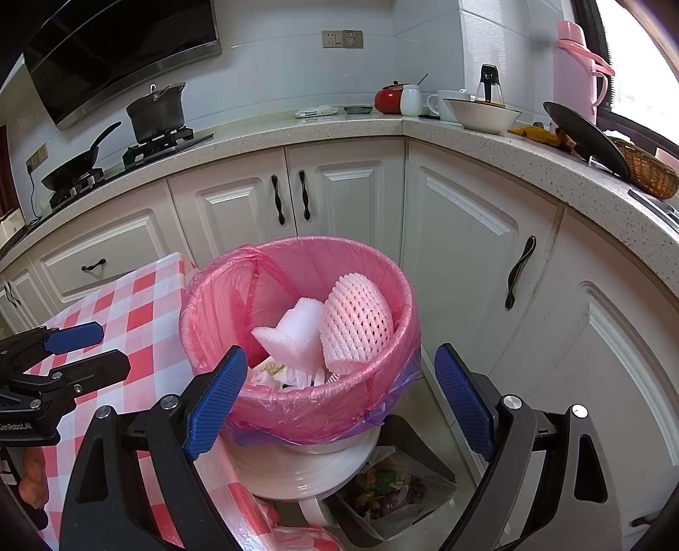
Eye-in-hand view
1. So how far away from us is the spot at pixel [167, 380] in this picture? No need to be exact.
250 mm.
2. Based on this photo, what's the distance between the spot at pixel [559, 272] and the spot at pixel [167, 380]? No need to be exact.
508 mm.
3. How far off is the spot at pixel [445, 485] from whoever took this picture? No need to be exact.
393 mm.
